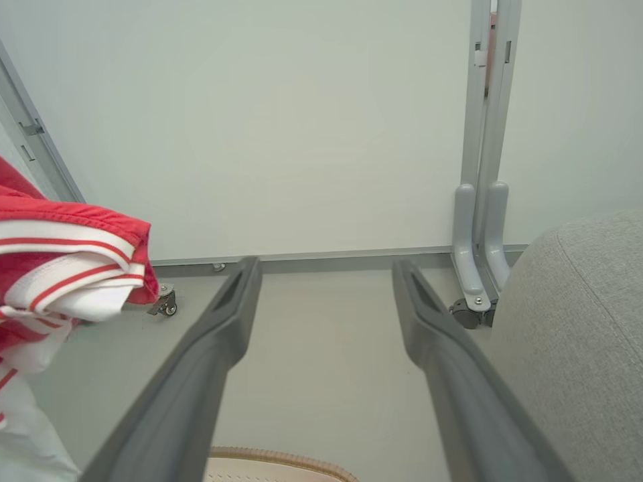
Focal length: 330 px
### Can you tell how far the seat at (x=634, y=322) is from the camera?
251 millimeters

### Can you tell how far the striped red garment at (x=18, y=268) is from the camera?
181 millimeters

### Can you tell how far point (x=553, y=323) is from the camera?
312 millimeters

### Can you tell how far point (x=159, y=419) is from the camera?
59 millimeters

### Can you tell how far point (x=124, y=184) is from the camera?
811 millimeters

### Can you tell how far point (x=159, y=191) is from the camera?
812 millimeters

